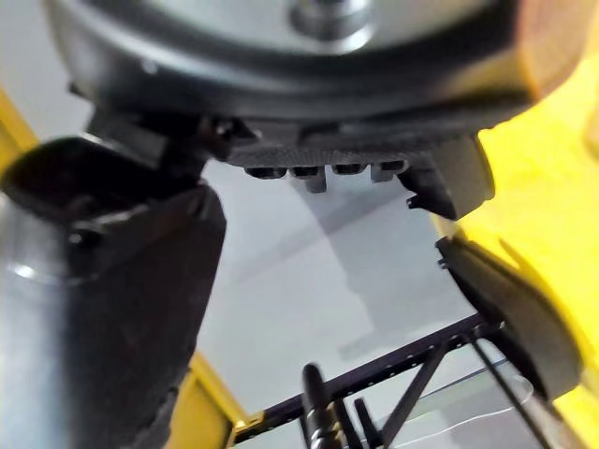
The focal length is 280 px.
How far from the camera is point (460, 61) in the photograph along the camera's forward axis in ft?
0.15

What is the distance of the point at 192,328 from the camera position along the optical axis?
0.228 ft

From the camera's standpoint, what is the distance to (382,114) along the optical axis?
5.5cm

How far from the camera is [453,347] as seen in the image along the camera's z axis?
2.093 ft

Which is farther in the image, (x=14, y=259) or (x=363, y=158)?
(x=363, y=158)

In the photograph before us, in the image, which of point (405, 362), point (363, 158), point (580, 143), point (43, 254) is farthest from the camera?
point (405, 362)

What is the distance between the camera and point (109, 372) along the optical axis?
4.3 cm

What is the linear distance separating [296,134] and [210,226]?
29 millimetres

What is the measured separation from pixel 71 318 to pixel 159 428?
1.78 inches

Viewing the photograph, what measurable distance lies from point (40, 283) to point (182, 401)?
74.6 cm

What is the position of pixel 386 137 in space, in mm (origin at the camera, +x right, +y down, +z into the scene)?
(17, -20, 62)

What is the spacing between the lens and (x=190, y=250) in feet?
0.20

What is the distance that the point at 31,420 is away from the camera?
4.2cm

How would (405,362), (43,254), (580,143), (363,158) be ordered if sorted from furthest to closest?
(405,362) → (580,143) → (363,158) → (43,254)

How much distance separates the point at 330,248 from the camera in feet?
2.79

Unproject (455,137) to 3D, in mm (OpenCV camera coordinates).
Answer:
(32, -20, 62)

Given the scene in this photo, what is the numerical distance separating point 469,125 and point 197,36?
0.170 ft

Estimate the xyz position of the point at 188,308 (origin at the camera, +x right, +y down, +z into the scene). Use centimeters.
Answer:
(-2.7, 1.8, 6.5)

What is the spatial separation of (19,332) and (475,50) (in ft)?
0.27

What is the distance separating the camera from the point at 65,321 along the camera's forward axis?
0.127 ft

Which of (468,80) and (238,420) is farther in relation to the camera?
(238,420)

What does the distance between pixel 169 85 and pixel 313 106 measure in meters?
0.02

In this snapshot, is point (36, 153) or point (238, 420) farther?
point (238, 420)
